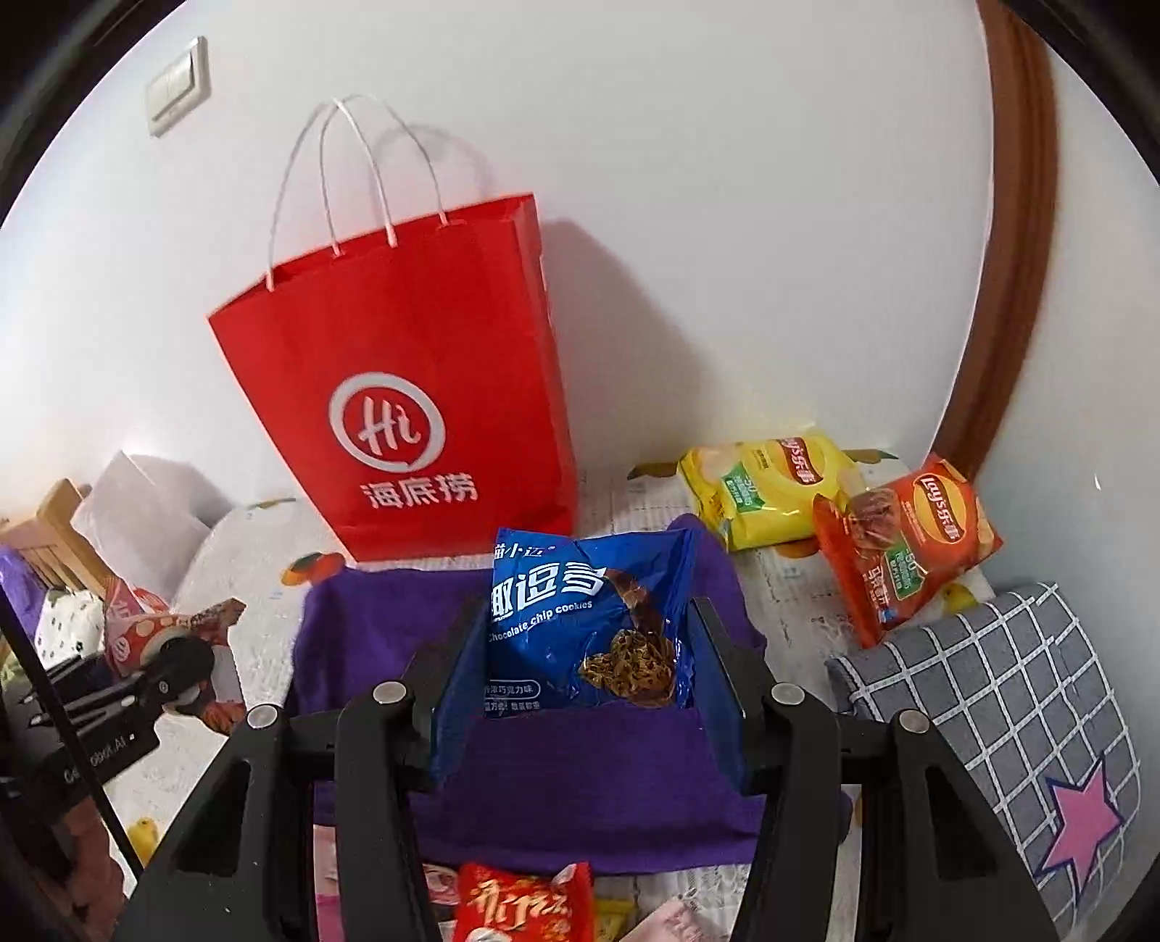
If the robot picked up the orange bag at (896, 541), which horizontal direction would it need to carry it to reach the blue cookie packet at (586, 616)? left
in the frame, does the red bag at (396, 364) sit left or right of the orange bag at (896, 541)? left
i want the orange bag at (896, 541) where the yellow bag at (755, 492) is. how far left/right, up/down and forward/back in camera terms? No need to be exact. left 100mm, up 37mm, forward 60mm
